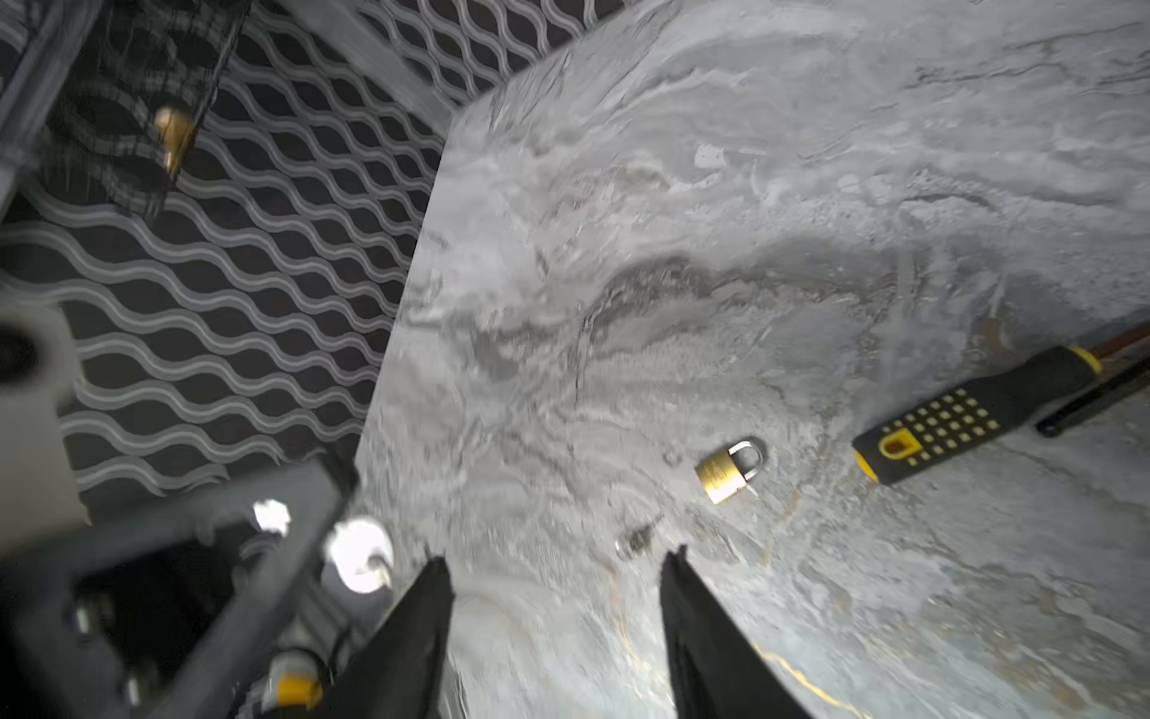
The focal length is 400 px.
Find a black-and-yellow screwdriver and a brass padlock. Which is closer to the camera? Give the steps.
Black-and-yellow screwdriver: pixel (984, 408), depth: about 17.9 cm
Brass padlock: pixel (720, 477), depth: about 25.4 cm
Depths: 17.9 < 25.4
Closer to the camera: black-and-yellow screwdriver
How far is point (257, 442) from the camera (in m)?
0.54
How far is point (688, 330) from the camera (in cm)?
30.7
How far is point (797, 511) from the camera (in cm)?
23.3
